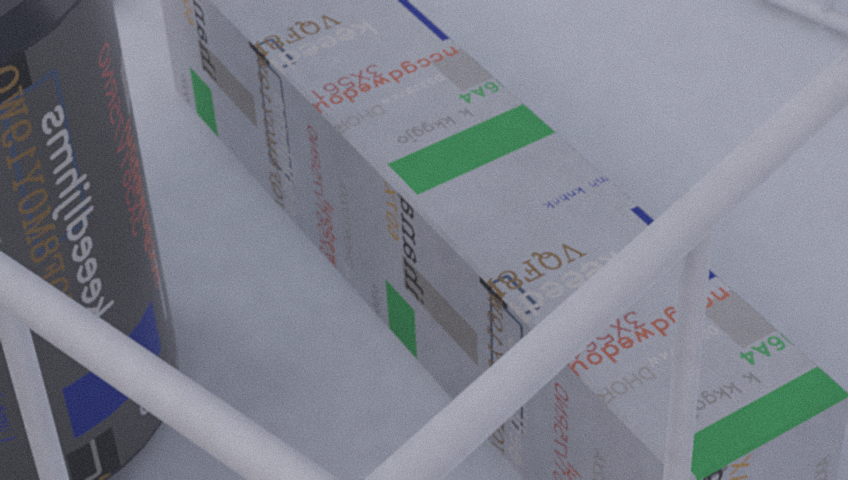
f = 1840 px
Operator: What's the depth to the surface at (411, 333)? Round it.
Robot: 38 centimetres
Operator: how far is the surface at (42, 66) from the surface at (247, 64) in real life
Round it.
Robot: 11 centimetres
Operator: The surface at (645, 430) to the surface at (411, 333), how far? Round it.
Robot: 8 centimetres
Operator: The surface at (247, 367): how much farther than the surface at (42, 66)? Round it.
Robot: 9 centimetres
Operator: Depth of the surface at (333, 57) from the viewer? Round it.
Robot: 38 centimetres
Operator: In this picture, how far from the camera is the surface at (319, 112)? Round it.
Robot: 37 centimetres
